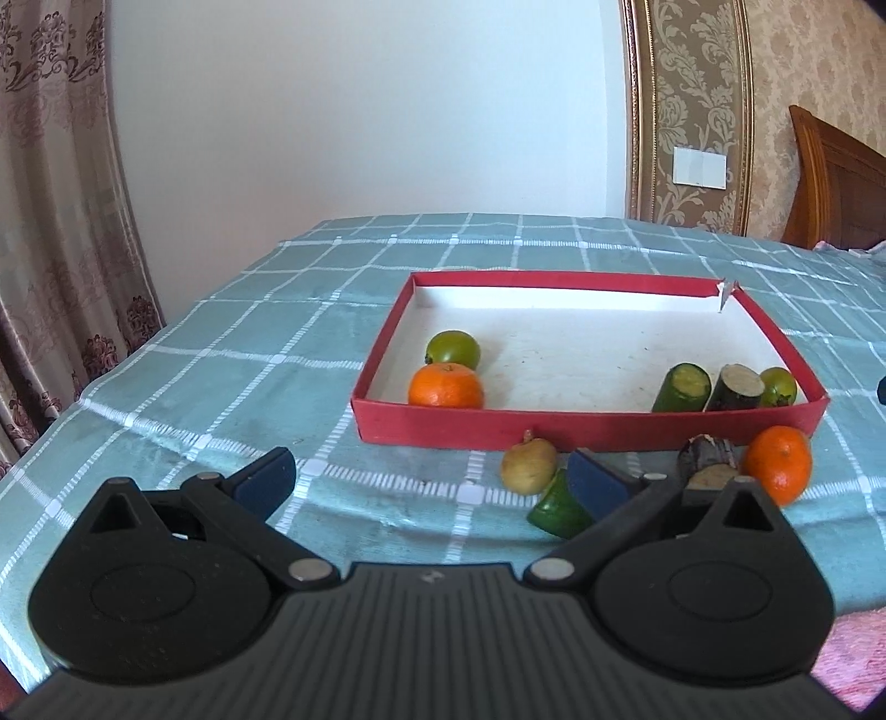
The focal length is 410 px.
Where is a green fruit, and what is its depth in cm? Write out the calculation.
Pixel: (453, 349)
Edges: (427, 345), (480, 352)
Size in the image = sqrt((480 - 427)**2 + (352 - 345)**2) = 53 px
Actual size ~ 3.6 cm
Depth = focal length * actual size / size in the image = 410 * 3.6 / 53 = 27.8 cm
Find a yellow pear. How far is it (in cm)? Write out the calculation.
Pixel: (529, 464)
Edges: (513, 492), (544, 439)
Size in the image = sqrt((544 - 513)**2 + (492 - 439)**2) = 61 px
Actual size ~ 3.0 cm
Depth = focal length * actual size / size in the image = 410 * 3.0 / 61 = 20.2 cm
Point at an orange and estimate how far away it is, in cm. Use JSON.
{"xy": [778, 464], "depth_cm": 15.2}
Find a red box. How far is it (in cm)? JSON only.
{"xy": [499, 430], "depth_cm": 21.5}
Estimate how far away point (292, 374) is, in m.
0.313
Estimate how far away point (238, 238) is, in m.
0.905
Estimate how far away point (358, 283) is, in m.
0.458
